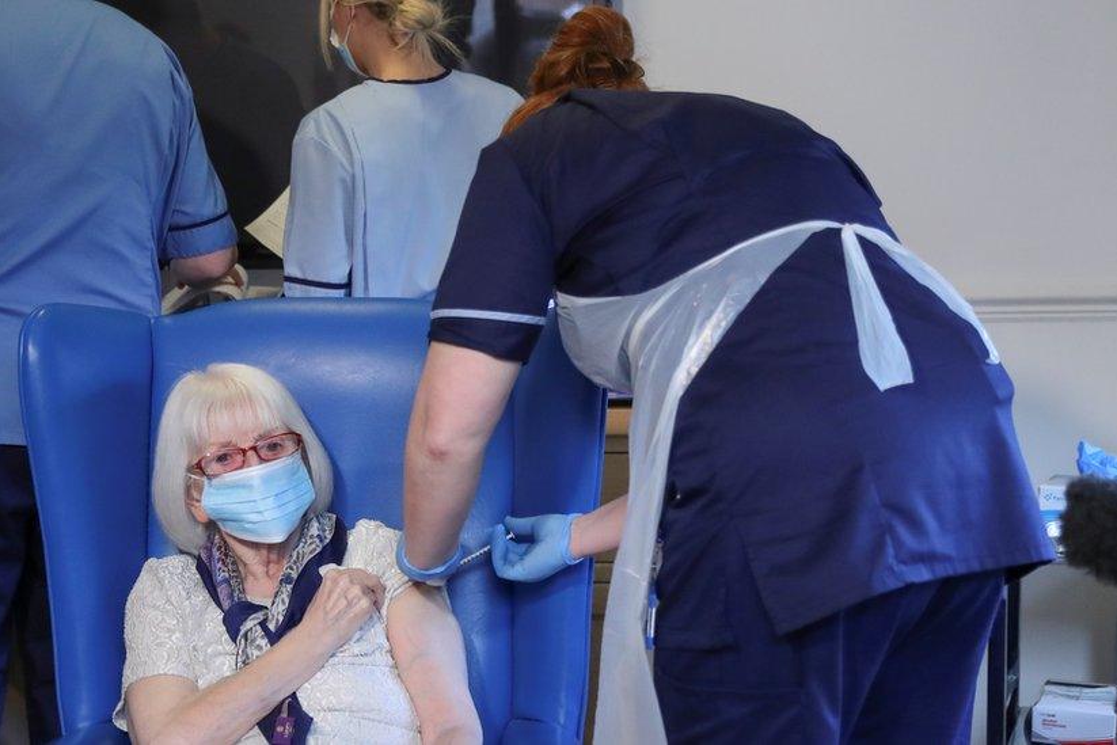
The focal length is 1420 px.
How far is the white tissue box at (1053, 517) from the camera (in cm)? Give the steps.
Endpoints: (1067, 475), (1056, 560)
Physical size ≈ 13.7 cm
Size in the image = √((1067 - 1056)² + (560 - 475)²) = 86 px
Depth = focal length · physical size / size in the image = 1420 · 13.7 / 86 = 226.2 cm
